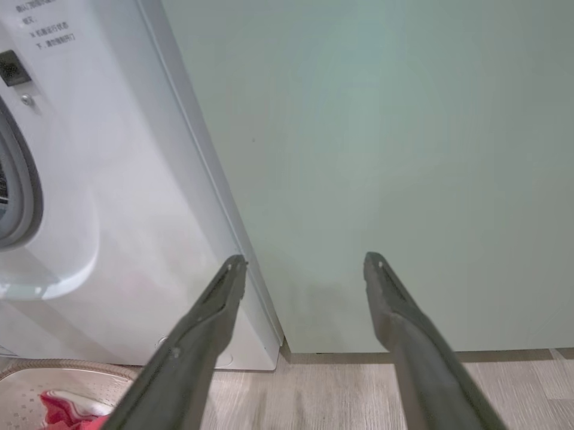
From where this photo was taken, how far away is the point at (555,169)? Tell me briefly. -> Roughly 0.200 m.
Work out which of the point at (195,258) and the washing machine at (117,180) is closer to the camera. Tell me briefly. -> Closer: the washing machine at (117,180)
Need depth of the point at (499,284) from the camera. Tell me briefly. -> 0.286 m, roughly.
